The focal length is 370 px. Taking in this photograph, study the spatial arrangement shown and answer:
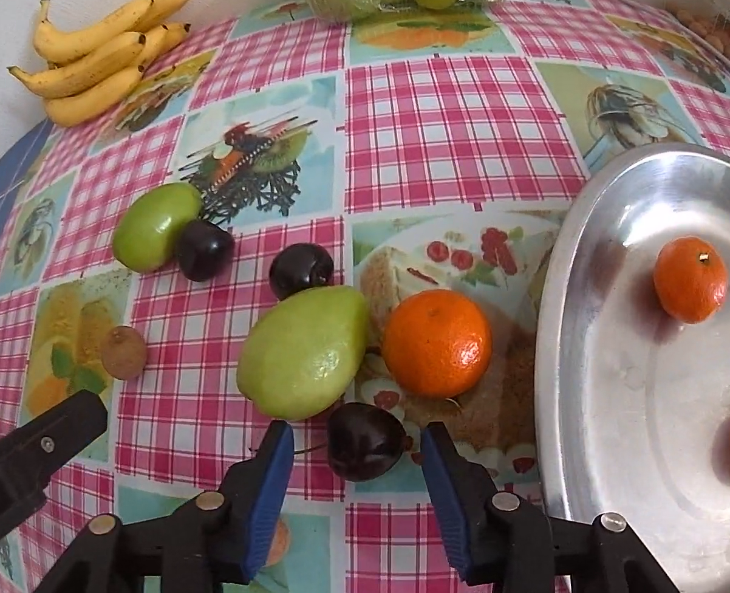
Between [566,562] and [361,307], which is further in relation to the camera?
[361,307]

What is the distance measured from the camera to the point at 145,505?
13.5cm

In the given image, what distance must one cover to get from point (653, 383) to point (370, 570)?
0.136 m

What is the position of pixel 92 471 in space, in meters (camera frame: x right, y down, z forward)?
(-0.150, 0.092, 0.147)

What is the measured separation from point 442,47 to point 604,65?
121 mm

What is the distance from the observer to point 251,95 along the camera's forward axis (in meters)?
0.230

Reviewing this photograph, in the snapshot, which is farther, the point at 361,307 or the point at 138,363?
the point at 138,363

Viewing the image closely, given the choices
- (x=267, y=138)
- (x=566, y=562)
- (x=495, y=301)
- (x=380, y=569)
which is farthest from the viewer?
(x=267, y=138)

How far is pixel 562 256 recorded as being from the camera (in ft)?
0.370

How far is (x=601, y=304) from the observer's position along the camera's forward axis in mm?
131

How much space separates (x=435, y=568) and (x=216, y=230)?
0.170m

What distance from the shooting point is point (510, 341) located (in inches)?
5.43

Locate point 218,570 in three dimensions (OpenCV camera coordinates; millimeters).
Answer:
(-29, 54, 56)

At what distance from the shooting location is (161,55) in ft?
1.071

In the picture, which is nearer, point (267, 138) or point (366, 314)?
point (366, 314)

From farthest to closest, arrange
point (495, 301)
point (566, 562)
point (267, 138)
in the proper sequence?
point (267, 138)
point (495, 301)
point (566, 562)

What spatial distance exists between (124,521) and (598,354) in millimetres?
232

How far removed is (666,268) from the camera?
11.9cm

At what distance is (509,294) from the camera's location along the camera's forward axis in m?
0.145

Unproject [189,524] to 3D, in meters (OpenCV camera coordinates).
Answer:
(-0.037, 0.047, 0.062)

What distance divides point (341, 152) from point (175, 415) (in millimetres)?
157

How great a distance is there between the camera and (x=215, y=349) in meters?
0.160

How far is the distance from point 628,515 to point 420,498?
0.087m
